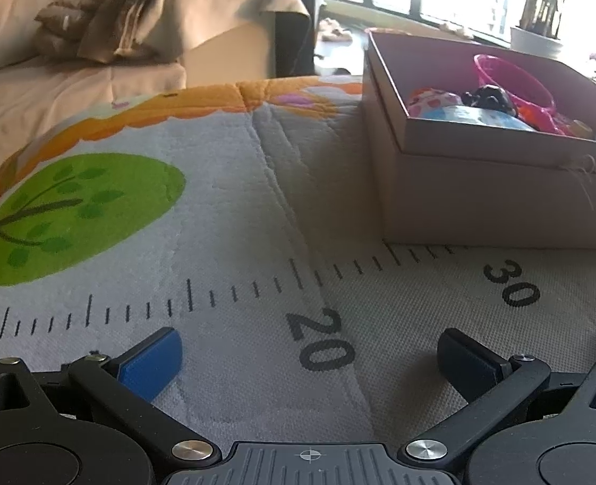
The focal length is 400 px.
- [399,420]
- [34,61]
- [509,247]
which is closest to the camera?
[399,420]

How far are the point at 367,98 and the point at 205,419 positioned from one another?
25.4 cm

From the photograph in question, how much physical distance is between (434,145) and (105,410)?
0.164 meters

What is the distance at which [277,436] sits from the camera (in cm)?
12.7

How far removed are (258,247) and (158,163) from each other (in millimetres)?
120

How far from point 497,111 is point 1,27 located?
1456mm

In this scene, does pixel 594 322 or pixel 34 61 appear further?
pixel 34 61

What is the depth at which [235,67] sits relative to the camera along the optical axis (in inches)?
33.22

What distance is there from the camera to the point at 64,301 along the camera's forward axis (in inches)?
6.75

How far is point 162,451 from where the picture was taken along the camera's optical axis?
6.2 cm

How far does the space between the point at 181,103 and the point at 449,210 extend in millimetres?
269

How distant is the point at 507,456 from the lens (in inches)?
2.11

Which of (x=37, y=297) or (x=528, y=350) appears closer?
(x=528, y=350)

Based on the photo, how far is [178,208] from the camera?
0.746ft

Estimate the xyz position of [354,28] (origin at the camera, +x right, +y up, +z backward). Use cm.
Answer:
(46.3, 179.5, -299.5)

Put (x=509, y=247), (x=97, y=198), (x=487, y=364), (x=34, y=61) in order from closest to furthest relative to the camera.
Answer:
(x=487, y=364), (x=509, y=247), (x=97, y=198), (x=34, y=61)

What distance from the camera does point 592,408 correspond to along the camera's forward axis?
6.0 centimetres

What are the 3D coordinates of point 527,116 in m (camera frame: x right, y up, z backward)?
(0.167, 0.092, -0.245)

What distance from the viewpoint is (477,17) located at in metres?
2.249

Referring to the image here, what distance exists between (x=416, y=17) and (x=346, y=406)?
328.5 cm

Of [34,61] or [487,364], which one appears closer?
[487,364]

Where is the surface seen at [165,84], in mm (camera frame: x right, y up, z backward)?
(-290, 341, -786)

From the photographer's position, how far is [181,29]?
2.363 feet
